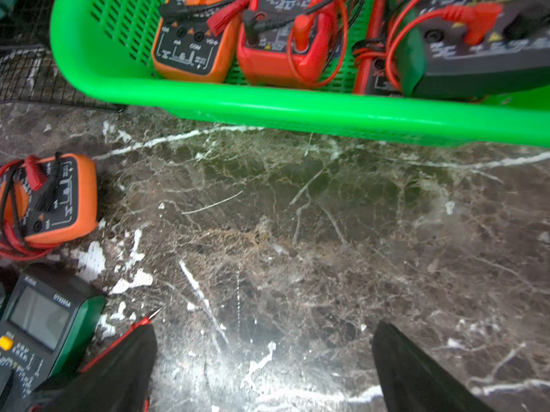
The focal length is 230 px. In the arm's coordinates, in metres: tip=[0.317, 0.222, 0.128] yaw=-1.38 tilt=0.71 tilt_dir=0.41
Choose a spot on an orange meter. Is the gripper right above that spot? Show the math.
Orange meter: pixel (46, 209)
Spot straight below the gripper: (288, 298)
Offset right in the image ~ -0.219 m
Offset up in the image ~ 0.073 m
Image right, in the arm's axes = (cos(yaw), sin(yaw)) = (cos(-1.38), sin(-1.38)) = (0.190, -0.982)
Image up, in the arm's axes = (-sin(yaw), cos(yaw)) = (0.982, 0.190)
Move = offset right * image right + offset up * image up = -0.219 * (0.190, -0.982) + 0.073 * (0.982, 0.190) = (0.030, 0.229) m
Goal = tip + move = (0.317, 0.222) + (0.030, 0.229) = (0.347, 0.451) m
Distance to move = sqrt(0.030**2 + 0.229**2) = 0.231 m
Lined up (within 0.02 m)? 0.231 >= 0.02, so no
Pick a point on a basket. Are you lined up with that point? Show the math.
Basket: pixel (101, 32)
Spot straight below the gripper: (288, 298)
Offset right in the image ~ -0.144 m
Offset up in the image ~ 0.203 m
Image right, in the arm's axes = (cos(yaw), sin(yaw)) = (cos(-1.38), sin(-1.38)) = (0.190, -0.982)
Image up, in the arm's axes = (-sin(yaw), cos(yaw)) = (0.982, 0.190)
Move = offset right * image right + offset up * image up = -0.144 * (0.190, -0.982) + 0.203 * (0.982, 0.190) = (0.172, 0.180) m
Goal = tip + move = (0.317, 0.222) + (0.172, 0.180) = (0.489, 0.402) m
Distance to move = sqrt(0.172**2 + 0.180**2) = 0.249 m
Lined up (within 0.02 m)? 0.249 >= 0.02, so no
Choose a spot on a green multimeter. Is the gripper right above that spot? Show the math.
Green multimeter: pixel (44, 332)
Spot straight below the gripper: (288, 298)
Offset right in the image ~ -0.226 m
Offset up in the image ~ -0.032 m
Image right, in the arm's axes = (cos(yaw), sin(yaw)) = (cos(-1.38), sin(-1.38)) = (0.190, -0.982)
Image up, in the arm's axes = (-sin(yaw), cos(yaw)) = (0.982, 0.190)
Move = offset right * image right + offset up * image up = -0.226 * (0.190, -0.982) + (-0.032) * (0.982, 0.190) = (-0.074, 0.216) m
Goal = tip + move = (0.317, 0.222) + (-0.074, 0.216) = (0.243, 0.438) m
Distance to move = sqrt((-0.074)**2 + 0.216**2) = 0.228 m
Lined up (within 0.02 m)? 0.228 >= 0.02, so no
